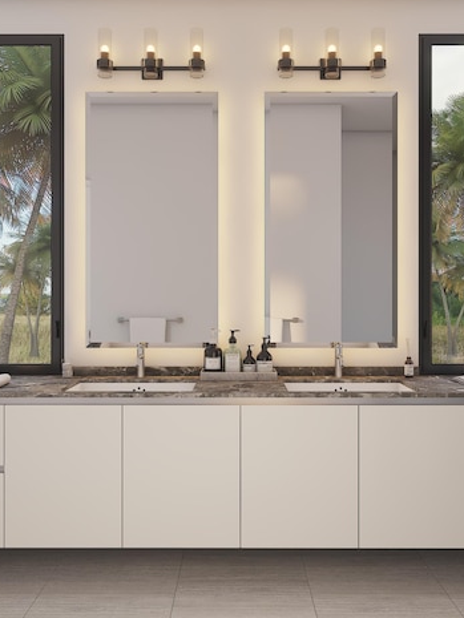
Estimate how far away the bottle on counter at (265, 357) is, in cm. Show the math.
Endpoints: (263, 337), (269, 372)
True span ≈ 18.9 cm
Apparent span = √((269 − 263)² + (372 − 337)²) = 36 px
Focal length ≈ 650 px
Distance = focal length × true span ÷ apparent span = 650 × 18.9 ÷ 36 = 341.2 cm
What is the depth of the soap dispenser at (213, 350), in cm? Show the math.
Endpoints: (213, 328), (213, 372)
True span ≈ 23.0 cm
Apparent span = 372 − 328 = 44 px
Distance = focal length × true span ÷ apparent span = 650 × 23.0 ÷ 44 = 339.8 cm
